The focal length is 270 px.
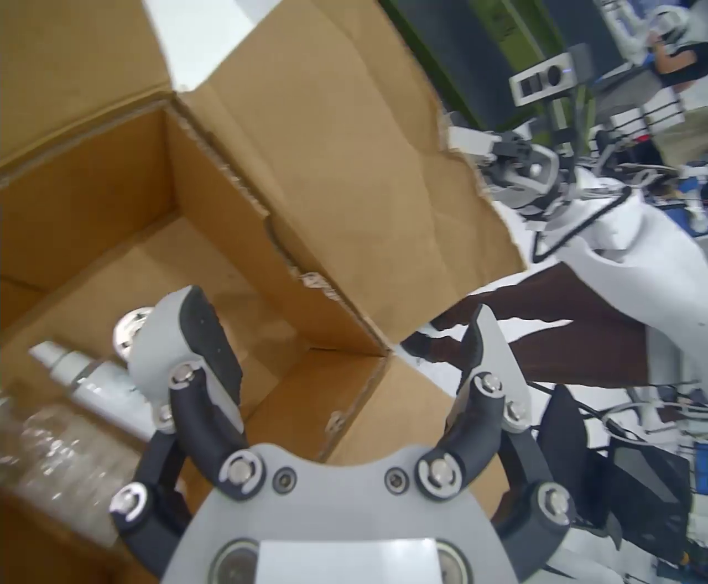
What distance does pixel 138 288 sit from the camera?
263mm

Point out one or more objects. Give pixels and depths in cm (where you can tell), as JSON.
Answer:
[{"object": "clear bottle", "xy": [51, 459]}, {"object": "white bottle", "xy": [83, 375], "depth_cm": 21.1}]

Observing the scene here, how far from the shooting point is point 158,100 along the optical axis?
16.3cm

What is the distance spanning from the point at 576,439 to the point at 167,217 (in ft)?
5.44

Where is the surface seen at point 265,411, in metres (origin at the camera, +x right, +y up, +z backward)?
(-0.084, -0.125, -0.279)

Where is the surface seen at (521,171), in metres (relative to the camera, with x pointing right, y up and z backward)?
(0.162, 0.112, -0.234)

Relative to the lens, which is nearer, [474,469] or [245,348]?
[474,469]

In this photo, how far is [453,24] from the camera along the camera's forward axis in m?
0.87

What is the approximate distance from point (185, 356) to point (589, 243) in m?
0.41

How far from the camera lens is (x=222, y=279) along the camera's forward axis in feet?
1.00

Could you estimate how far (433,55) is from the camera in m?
0.94

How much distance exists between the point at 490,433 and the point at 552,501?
21mm

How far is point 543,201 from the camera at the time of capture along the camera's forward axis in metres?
0.26

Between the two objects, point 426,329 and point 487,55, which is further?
point 426,329

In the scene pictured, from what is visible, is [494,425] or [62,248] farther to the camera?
[62,248]

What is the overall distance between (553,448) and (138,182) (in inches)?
60.27

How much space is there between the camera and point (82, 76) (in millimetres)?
134

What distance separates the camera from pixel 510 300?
882mm
